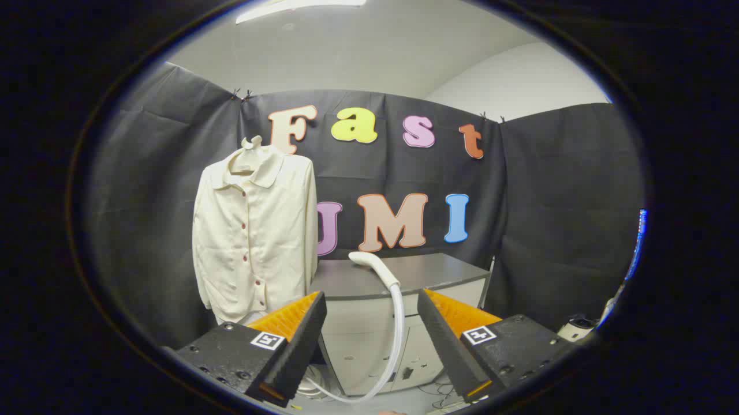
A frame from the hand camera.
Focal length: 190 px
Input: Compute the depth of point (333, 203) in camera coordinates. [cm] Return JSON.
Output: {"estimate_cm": 84.6}
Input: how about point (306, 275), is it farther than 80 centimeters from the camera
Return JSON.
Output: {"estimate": false}
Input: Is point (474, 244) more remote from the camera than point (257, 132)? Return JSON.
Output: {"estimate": true}
